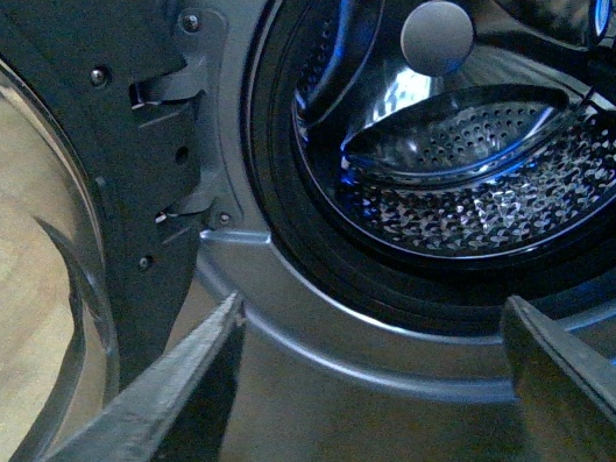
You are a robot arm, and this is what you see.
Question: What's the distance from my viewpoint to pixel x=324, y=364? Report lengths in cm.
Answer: ~43.0 cm

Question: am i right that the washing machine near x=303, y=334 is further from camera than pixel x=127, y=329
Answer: Yes

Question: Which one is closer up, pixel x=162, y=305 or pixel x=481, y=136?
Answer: Pixel x=162, y=305

